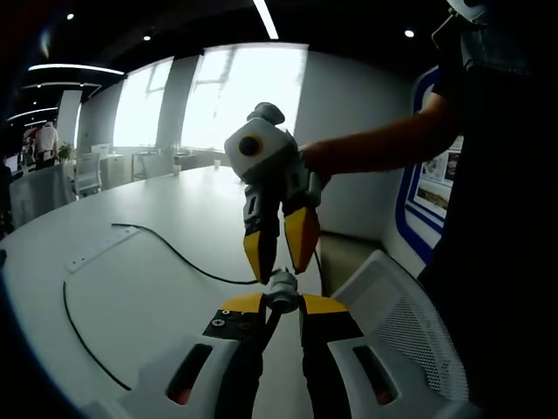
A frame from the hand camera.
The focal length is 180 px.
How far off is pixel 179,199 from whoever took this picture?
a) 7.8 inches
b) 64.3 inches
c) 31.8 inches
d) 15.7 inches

c

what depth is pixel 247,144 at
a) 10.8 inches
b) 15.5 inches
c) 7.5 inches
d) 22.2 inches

c

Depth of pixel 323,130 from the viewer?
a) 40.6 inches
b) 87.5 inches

b

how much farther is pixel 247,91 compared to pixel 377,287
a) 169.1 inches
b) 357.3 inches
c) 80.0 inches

c

